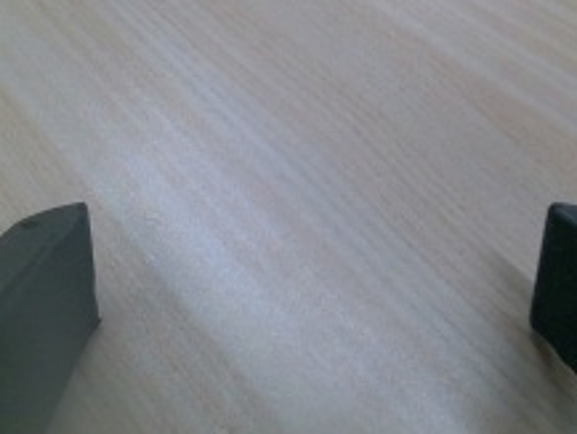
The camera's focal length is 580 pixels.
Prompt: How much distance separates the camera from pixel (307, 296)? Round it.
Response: Roughly 0.11 metres from the viewpoint.

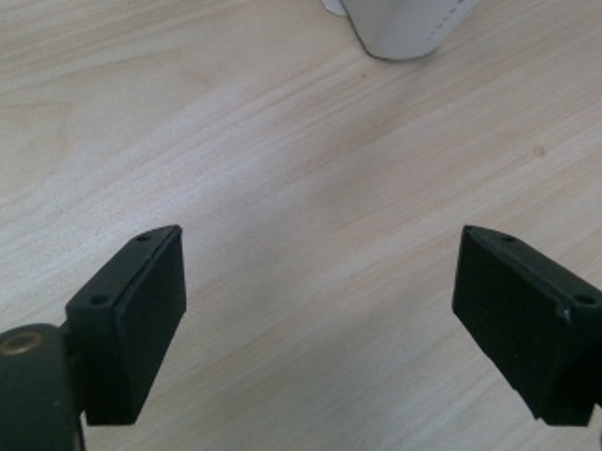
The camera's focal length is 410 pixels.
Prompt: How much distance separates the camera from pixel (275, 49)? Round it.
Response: Roughly 0.17 metres from the viewpoint.

